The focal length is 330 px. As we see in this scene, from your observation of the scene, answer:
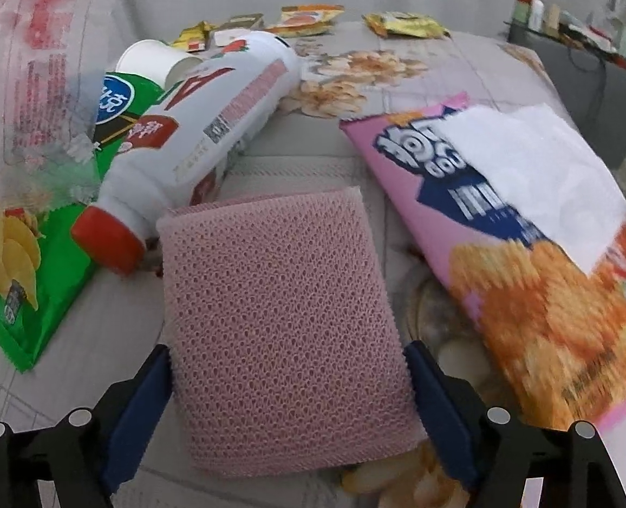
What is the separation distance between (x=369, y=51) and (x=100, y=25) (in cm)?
28.8

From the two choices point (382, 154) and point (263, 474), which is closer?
point (263, 474)

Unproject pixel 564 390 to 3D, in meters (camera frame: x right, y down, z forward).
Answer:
(0.088, 0.045, 0.085)

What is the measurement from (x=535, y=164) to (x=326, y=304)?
151 mm

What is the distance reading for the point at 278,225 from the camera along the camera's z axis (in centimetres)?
11.6

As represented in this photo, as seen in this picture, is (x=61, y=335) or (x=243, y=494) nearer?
(x=243, y=494)

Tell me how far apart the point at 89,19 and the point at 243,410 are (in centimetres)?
16.5

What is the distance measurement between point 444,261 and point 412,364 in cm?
4.9

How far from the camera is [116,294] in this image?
6.13 inches

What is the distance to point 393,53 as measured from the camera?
30.6 centimetres

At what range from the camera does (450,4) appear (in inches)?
27.00

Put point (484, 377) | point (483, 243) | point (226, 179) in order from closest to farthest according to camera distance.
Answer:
1. point (484, 377)
2. point (483, 243)
3. point (226, 179)

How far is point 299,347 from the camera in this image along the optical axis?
0.10 meters

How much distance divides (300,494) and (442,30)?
456 millimetres

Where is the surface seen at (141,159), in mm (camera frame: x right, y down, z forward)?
(-81, -46, 142)

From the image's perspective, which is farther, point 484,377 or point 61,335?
point 61,335

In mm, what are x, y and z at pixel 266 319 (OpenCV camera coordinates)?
(-15, 21, 105)

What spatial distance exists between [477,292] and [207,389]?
10.4 centimetres

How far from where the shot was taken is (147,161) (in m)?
0.14

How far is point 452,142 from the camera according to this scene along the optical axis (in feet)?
0.56

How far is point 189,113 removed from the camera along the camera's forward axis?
0.16 metres

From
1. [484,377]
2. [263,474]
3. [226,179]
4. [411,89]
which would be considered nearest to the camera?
[263,474]

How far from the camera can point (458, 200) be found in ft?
0.50
